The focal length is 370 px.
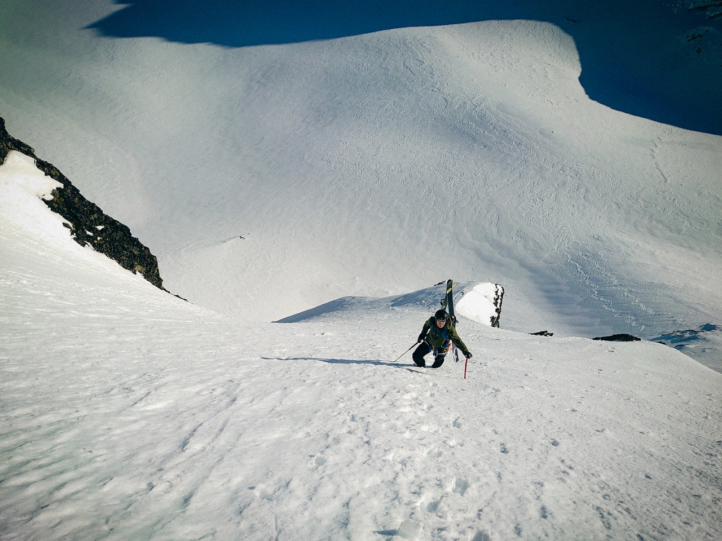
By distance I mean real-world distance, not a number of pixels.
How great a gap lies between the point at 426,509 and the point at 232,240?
88.1ft

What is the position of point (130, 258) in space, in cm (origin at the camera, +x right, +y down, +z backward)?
(-872, -46, -1418)

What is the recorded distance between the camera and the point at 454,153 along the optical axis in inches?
1299

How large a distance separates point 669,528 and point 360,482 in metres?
2.49

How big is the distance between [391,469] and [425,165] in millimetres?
31667

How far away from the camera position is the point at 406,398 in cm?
482

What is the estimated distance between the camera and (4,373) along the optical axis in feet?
13.4

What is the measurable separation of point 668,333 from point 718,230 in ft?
47.0

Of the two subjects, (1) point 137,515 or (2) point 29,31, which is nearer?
(1) point 137,515

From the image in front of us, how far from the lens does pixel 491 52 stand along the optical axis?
43812 millimetres

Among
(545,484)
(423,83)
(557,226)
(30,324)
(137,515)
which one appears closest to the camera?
(137,515)

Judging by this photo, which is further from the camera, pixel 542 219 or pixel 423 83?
pixel 423 83

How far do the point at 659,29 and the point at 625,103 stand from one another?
21423 mm

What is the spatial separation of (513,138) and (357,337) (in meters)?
30.1

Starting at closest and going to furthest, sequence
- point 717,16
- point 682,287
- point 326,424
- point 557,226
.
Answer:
1. point 326,424
2. point 682,287
3. point 557,226
4. point 717,16

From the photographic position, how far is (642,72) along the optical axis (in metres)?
46.2

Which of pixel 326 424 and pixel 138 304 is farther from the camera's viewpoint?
pixel 138 304

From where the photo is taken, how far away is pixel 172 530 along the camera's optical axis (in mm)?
2422

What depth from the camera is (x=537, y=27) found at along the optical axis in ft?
159

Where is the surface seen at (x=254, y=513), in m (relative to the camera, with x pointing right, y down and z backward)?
(-0.75, 1.71, -2.65)

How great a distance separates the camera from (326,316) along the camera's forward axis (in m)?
15.2

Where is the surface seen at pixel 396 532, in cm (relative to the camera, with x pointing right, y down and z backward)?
(25, 185, -263)

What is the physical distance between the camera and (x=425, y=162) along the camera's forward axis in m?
32.8
